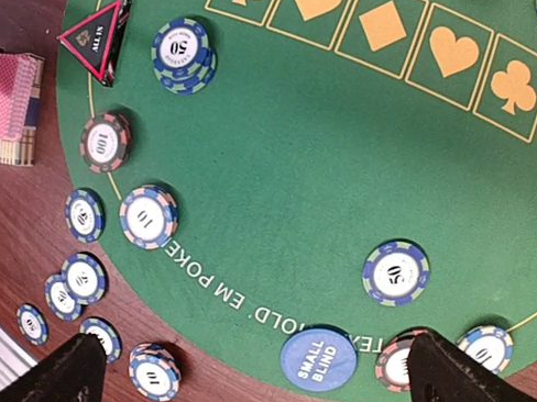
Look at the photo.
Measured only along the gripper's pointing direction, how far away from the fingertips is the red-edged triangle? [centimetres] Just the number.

19.5

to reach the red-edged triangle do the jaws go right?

no

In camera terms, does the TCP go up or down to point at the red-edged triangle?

up

